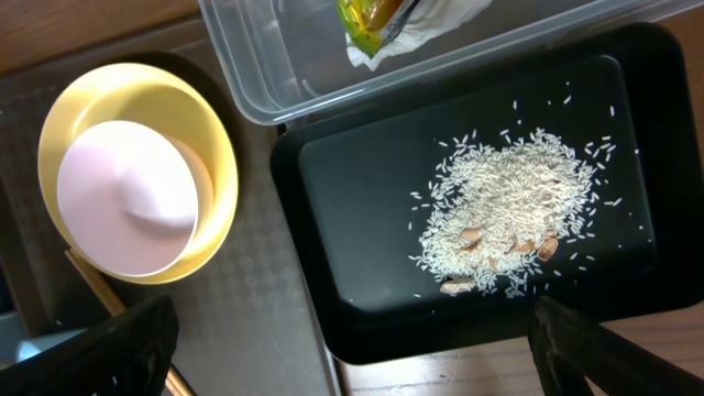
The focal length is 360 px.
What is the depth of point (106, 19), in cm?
30.2
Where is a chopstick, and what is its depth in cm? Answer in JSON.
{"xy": [106, 290], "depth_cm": 33.7}
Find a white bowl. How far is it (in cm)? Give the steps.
Location: (125, 186)
Opposite edges: (128, 121), (128, 275)
Size in the image = 275 - 121 = 154 px
Actual size ~ 12.1 cm
Depth = focal length * actual size / size in the image = 360 * 12.1 / 154 = 28.3 cm
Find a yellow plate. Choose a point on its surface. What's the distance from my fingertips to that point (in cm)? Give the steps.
Where the fingertips would meet: pixel (348, 327), depth ~ 9.5 cm
Yellow plate: pixel (125, 91), depth ~ 30.5 cm
Ahead = object depth - fingertip depth = 30.5 - 9.5 = 21.0 cm
Right of the fingertips ~ -19.2 cm
Down from the fingertips ~ -12.5 cm
Distance = sqrt(ahead**2 + right**2 + down**2) = sqrt(21.0**2 + (-19.2)**2 + (-12.5)**2) = 31.1 cm
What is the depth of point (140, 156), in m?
0.303
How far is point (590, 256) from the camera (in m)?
0.273
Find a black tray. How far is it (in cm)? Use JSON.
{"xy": [348, 175], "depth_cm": 29.1}
